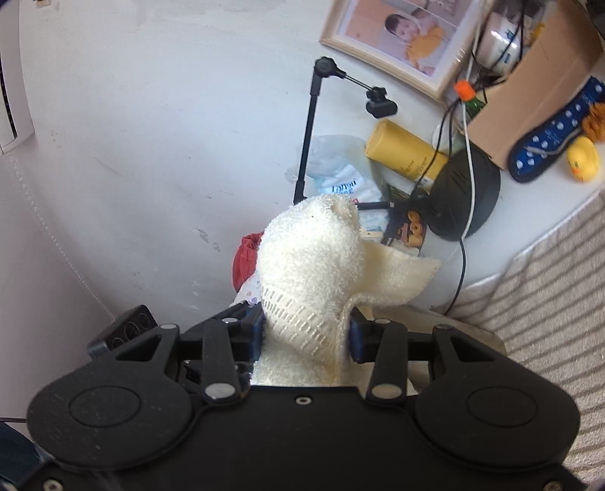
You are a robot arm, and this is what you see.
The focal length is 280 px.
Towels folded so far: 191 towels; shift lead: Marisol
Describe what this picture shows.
A black gripper holds a cream towel in front of a white surface with a framed photo, a yellow cylinder, a cardboard box and other small items, beside a striped fabric.
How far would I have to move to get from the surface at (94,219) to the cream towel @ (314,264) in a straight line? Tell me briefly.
About 142.6 cm.
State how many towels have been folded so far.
191 towels
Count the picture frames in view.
One
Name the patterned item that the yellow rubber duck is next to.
The duck is next to a dark blue item with white dots.
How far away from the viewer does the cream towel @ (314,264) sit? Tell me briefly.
About 11.8 cm.
